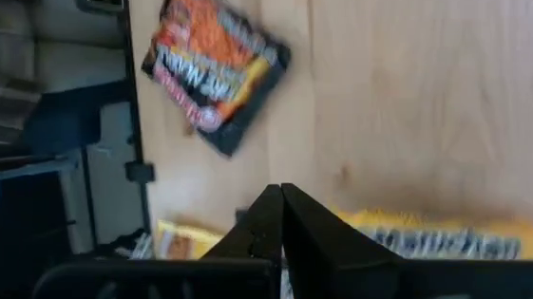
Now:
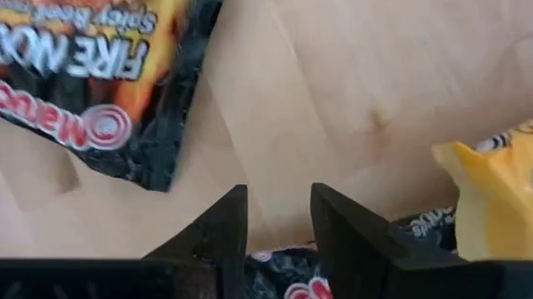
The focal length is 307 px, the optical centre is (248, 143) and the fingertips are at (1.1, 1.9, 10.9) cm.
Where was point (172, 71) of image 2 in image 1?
[245, 105]
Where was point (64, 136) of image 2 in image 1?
[190, 116]
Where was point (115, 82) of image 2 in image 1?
[218, 101]
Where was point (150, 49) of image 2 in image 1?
[238, 91]
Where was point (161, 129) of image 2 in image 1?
[232, 130]
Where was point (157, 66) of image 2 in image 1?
[239, 100]
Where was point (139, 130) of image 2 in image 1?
[221, 127]
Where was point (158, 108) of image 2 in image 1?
[233, 120]
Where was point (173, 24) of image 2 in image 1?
[253, 82]
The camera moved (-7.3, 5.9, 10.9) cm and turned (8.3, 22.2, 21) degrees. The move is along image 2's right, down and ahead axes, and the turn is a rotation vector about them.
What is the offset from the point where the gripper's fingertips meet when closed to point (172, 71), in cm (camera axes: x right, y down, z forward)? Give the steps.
Same point in image 1: (245, 105)
Lens distortion: small
With the camera's turn undone = (245, 105) rotated by (-8.3, -22.2, -21) degrees = (116, 175)
Shift in y = 175 − 71 = 104 px
Pixels from centre = 175 − 143 = 32 px
Depth = (focal length × move down − pixels from centre × move ahead) / shift = (307 × 5.9 − 32 × 10.9) / 104 = (1811.3 − 348.8) / 104 = 1462.5 / 104 = 14.1 cm
Right of the camera = (x − centre x) × depth / focal length = (172 − 248) × 14.1 / 307 = -3.5 cm
Down from the camera = (y − centre y) × depth / focal length = (71 − 143) × 14.1 / 307 = -3.3 cm
From the fingertips = (right, down, depth) − fingertips = (-3.5, -3.3, 14.1) − (1.1, 1.9, 10.9) = (-4.6, -5.2, 3.2) cm
Between the fingers? no
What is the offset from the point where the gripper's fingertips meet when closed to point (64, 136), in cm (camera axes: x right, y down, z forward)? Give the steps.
Same point in image 1: (190, 116)
Lens distortion: small
With the camera's turn undone = (190, 116) rotated by (-8.3, -22.2, -21) degrees = (53, 210)
Shift in y = 210 − 136 = 74 px
Pixels from centre = 210 − 143 = 67 px
Depth = (focal length × move down − pixels from centre × move ahead) / shift = (307 × 5.9 − 67 × 10.9) / 74 = (1811.3 − 730.3) / 74 = 1081 / 74 = 14.6 cm
Right of the camera = (x − centre x) × depth / focal length = (64 − 248) × 14.6 / 307 = -8.8 cm
Down from the camera = (y − centre y) × depth / focal length = (136 − 143) × 14.6 / 307 = -0.3 cm
From the fingertips = (right, down, depth) − fingertips = (-8.8, -0.3, 14.6) − (1.1, 1.9, 10.9) = (-9.9, -2.2, 3.7) cm
Between the fingers? no
